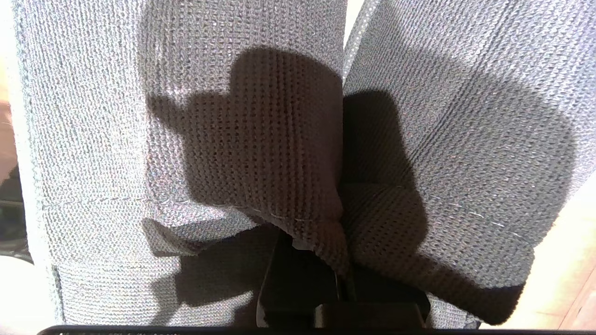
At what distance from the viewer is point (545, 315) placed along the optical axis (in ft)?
1.810

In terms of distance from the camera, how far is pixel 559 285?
53.0cm

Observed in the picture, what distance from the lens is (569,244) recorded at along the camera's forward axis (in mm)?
502

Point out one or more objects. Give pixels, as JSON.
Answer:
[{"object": "slippers", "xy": [298, 140]}]

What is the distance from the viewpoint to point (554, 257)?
0.510 m
